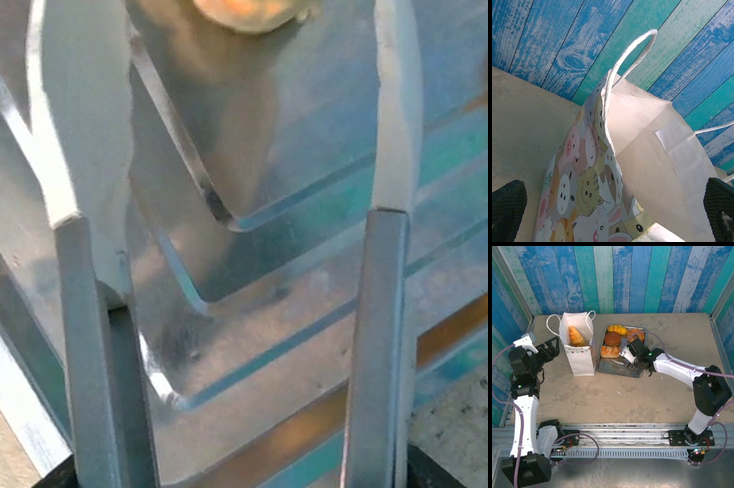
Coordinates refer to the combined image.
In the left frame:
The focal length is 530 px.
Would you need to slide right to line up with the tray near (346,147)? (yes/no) Yes
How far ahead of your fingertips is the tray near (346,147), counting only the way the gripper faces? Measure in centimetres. About 12.6 centimetres
